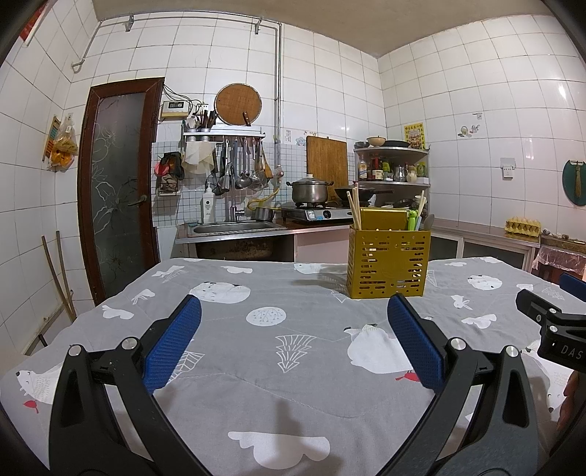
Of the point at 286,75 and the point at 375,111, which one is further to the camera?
the point at 375,111

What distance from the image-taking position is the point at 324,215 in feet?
4.469

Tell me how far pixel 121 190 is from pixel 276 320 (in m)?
1.549

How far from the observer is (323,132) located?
1874 mm

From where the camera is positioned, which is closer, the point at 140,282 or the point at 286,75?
the point at 140,282

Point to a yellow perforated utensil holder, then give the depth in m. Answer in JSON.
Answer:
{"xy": [388, 266], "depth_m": 0.385}

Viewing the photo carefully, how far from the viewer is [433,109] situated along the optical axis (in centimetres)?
164.2

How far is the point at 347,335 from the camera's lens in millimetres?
284

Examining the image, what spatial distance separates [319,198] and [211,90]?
1.163m

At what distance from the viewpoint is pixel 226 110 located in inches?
57.25

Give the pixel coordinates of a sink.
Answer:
(234, 227)

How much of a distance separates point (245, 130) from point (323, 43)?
142.1 cm

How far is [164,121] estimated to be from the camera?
1.279 metres

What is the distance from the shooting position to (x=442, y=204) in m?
1.765

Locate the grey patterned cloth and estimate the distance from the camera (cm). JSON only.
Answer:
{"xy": [278, 370], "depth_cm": 21.7}

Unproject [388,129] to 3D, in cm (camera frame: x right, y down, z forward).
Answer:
(108.5, -118.1, 221.9)

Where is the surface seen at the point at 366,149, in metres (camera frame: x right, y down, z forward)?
(0.692, -0.780, 1.943)

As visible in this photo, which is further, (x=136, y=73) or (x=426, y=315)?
(x=136, y=73)

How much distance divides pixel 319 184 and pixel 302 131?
63.5 centimetres

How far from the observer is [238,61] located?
1.428m
